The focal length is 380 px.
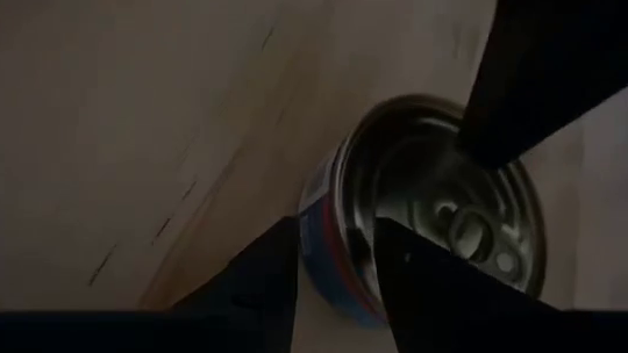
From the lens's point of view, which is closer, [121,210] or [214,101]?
[121,210]

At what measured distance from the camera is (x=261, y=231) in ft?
0.476

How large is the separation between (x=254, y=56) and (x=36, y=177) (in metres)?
0.096

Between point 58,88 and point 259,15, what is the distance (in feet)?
0.297

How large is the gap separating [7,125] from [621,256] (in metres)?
0.305

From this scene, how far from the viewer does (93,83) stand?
137 millimetres

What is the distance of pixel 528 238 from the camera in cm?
13.9

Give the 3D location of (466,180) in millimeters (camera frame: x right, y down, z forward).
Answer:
(55, 1, 137)

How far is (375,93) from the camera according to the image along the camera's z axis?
187 millimetres

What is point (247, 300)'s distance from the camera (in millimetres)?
61

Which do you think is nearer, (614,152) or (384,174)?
(384,174)

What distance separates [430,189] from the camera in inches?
5.18

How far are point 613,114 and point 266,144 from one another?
25.4cm

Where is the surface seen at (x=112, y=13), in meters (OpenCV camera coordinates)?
(-0.081, -0.066, 0.147)

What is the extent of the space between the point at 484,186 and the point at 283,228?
0.274 feet

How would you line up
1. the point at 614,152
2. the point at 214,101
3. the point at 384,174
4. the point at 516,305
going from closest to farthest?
the point at 516,305 → the point at 384,174 → the point at 214,101 → the point at 614,152

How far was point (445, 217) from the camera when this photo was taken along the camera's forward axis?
131mm

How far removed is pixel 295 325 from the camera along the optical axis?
14.0cm

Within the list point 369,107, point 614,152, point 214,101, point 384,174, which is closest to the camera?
point 384,174

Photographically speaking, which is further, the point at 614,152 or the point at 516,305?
the point at 614,152

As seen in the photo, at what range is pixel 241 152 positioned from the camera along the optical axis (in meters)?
0.151

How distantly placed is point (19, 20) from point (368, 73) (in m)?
0.146

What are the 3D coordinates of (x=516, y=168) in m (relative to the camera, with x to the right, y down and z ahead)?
(0.078, -0.003, 0.146)
